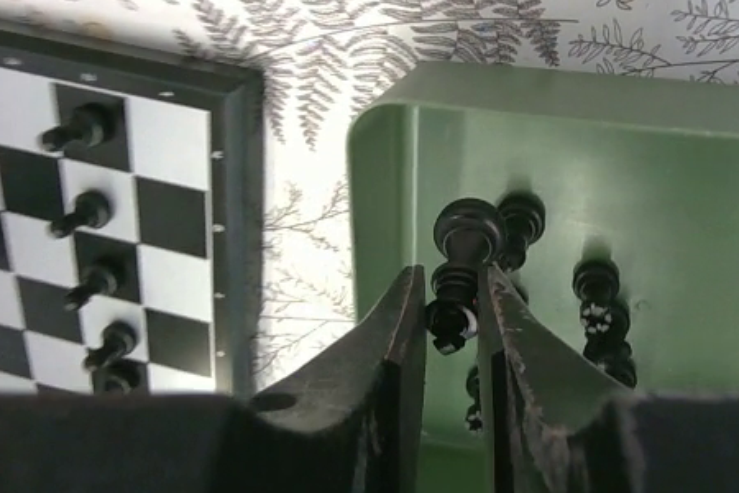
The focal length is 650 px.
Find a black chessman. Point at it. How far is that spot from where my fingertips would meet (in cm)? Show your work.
Where the fingertips would meet: at (448, 284), depth ≈ 14.9 cm
Black chessman: at (91, 124), depth ≈ 23.8 cm
Forward = object depth − fingertip depth = 23.8 − 14.9 = 8.9 cm
Right of the fingertips ≈ -13.5 cm
Down from the fingertips ≈ -4.8 cm
Straight-line distance = √(forward² + right² + down²) = √(8.9² + (-13.5)² + (-4.8)²) = 16.9 cm
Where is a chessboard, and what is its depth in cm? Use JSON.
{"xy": [174, 168], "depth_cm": 24.6}
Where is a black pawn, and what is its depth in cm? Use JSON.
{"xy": [91, 211], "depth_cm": 25.3}
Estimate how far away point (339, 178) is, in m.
0.25
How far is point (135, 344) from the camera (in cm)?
28.6
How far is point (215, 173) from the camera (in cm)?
24.3
